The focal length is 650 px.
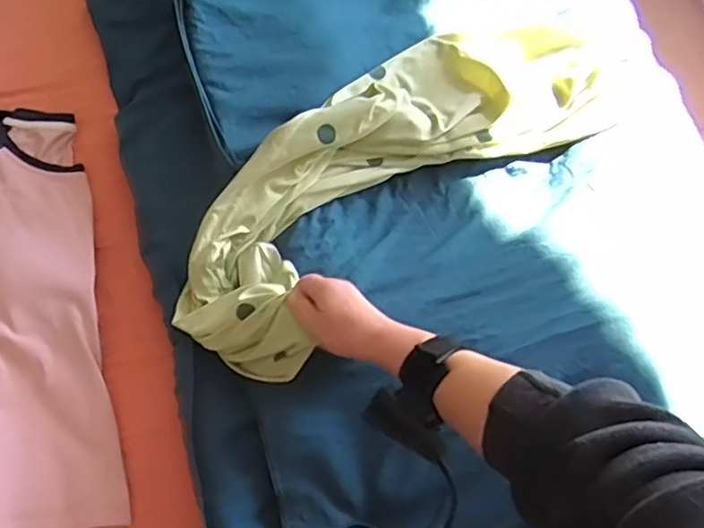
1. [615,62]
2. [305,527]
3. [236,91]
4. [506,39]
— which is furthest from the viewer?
[615,62]

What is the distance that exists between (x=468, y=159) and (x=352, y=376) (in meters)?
0.308

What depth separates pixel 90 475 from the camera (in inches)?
26.64

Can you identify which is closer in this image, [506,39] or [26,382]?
[26,382]

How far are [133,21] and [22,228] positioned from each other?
1.152 ft

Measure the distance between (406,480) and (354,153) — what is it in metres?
0.375

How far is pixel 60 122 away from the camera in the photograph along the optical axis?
32.58 inches

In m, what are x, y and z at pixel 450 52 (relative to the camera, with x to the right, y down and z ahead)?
(0.118, -0.262, 0.836)

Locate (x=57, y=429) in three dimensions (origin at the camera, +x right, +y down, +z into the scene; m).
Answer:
(-0.329, 0.186, 0.686)

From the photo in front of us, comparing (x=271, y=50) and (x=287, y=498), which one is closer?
(x=287, y=498)

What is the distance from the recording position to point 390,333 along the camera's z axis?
55.4cm

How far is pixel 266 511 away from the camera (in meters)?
0.655

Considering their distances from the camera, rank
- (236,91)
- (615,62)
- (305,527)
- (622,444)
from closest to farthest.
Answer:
(622,444)
(305,527)
(236,91)
(615,62)

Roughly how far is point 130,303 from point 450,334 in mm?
381

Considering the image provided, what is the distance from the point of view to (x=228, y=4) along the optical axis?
0.806 metres

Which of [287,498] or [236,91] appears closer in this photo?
[287,498]

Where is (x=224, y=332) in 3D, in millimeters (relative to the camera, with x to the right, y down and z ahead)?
(-131, 70, 647)

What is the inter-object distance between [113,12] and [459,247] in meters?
0.586

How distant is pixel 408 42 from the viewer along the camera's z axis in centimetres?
86.8

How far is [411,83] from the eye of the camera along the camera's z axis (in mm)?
836

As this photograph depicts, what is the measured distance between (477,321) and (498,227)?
0.141 meters

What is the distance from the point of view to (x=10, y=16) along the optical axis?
906 millimetres

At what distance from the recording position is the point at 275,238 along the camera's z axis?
0.736 m
